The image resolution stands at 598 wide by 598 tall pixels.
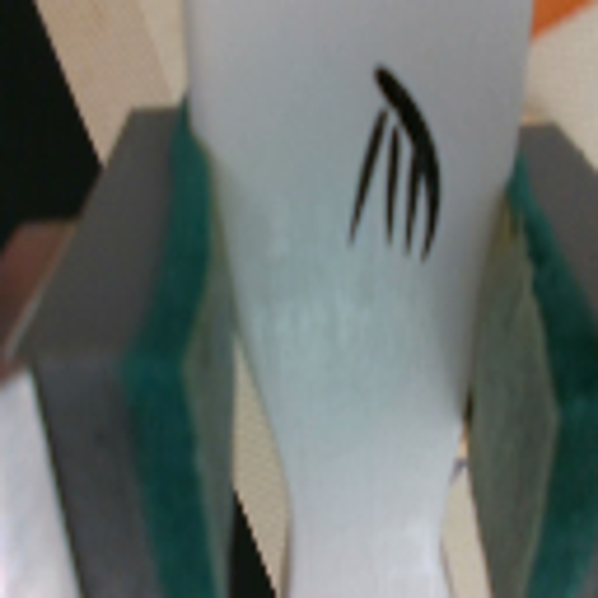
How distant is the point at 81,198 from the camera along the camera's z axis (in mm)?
258

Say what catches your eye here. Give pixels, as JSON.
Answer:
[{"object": "white fish", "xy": [329, 306]}]
